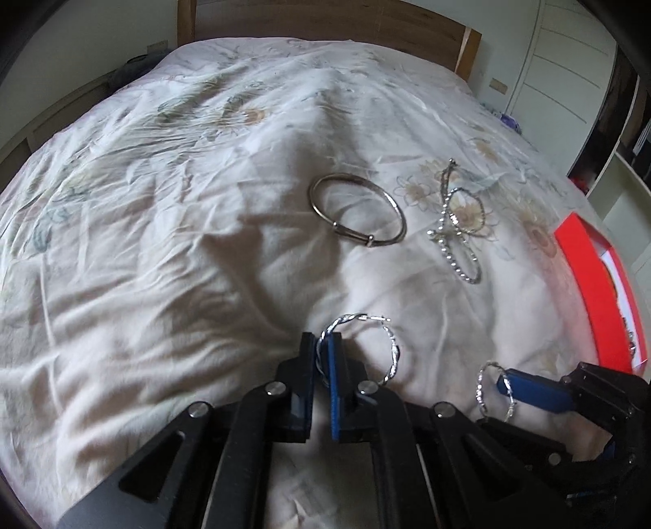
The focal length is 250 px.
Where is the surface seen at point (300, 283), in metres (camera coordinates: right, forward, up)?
(-0.010, 0.124, -0.005)

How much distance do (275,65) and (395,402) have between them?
2.546 feet

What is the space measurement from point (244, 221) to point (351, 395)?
91 mm

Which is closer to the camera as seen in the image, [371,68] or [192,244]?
[192,244]

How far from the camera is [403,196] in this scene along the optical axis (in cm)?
18.3

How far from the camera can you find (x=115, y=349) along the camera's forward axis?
76mm

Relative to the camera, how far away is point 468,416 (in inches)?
3.78

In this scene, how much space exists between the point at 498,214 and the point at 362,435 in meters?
0.215

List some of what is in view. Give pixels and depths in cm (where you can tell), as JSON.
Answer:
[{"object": "twisted silver hoop earring", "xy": [358, 346]}, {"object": "floral bedspread", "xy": [163, 244], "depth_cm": 10.8}, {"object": "red box", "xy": [590, 292]}, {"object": "plain silver bangle", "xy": [358, 212]}, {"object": "beaded silver bracelet", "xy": [458, 228]}]

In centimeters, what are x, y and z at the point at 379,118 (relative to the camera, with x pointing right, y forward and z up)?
(7.5, 27.9, 20.5)

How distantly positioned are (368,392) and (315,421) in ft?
0.107

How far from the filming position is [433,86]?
0.716 meters

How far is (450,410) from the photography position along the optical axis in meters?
0.064

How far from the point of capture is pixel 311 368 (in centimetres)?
8.9

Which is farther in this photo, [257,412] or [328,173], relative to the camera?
[328,173]

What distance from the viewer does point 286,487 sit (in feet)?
0.243

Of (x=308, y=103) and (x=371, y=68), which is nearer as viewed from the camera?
(x=308, y=103)

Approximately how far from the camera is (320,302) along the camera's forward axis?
0.123 meters
